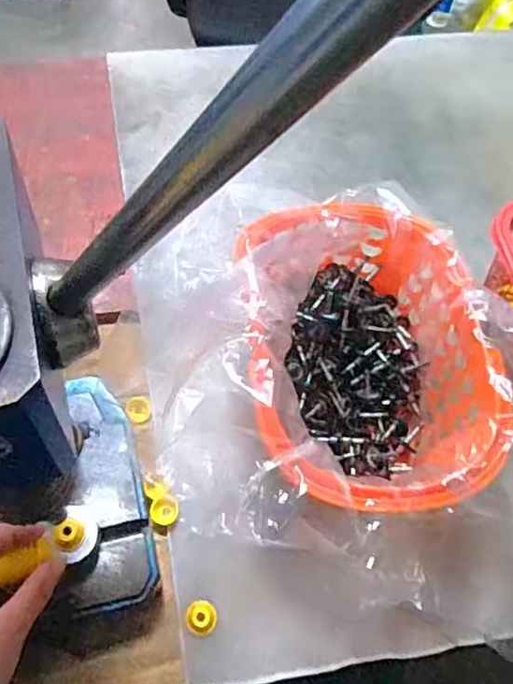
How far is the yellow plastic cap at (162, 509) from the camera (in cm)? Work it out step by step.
Endpoints: (164, 494), (164, 527)
True size: about 2.9 cm
Apparent size = 527 - 494 = 33 px
Focal length: about 570 px
Depth = focal length * true size / apparent size = 570 * 2.9 / 33 = 50.1 cm
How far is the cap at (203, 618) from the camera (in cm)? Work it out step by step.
Endpoints: (201, 599), (201, 636)
True size: about 2.9 cm
Apparent size = 636 - 599 = 37 px
Depth = focal length * true size / apparent size = 570 * 2.9 / 37 = 44.7 cm
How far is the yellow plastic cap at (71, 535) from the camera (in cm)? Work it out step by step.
Endpoints: (67, 517), (67, 553)
True size: about 2.7 cm
Apparent size = 553 - 517 = 36 px
Depth = focal length * true size / apparent size = 570 * 2.7 / 36 = 42.8 cm
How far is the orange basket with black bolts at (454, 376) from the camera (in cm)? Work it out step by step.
Endpoints: (375, 204), (375, 514)
True size: about 26.6 cm
Apparent size = 514 - 204 = 310 px
Depth = focal length * true size / apparent size = 570 * 26.6 / 310 = 48.9 cm
